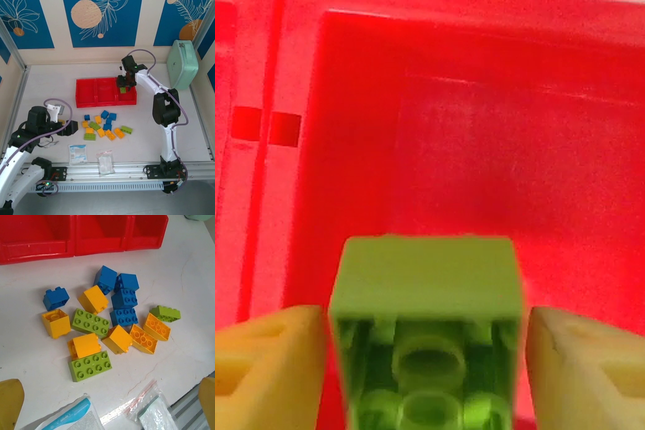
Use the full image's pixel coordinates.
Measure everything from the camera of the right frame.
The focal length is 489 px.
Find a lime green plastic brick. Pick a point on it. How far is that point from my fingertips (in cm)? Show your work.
Where the fingertips would meet: pixel (427, 330), depth ≈ 9.4 cm
Lime green plastic brick: pixel (426, 293), depth ≈ 8.2 cm
Forward = object depth − fingertip depth = 8.2 − 9.4 = -1.2 cm
Right of the fingertips ≈ 0.0 cm
Down from the fingertips ≈ -1.1 cm
Total distance = √(forward² + right² + down²) = √((-1.2)² + 0.0² + (-1.1)²) = 1.6 cm
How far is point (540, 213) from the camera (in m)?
0.17
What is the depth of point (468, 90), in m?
0.17
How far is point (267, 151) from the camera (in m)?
0.10
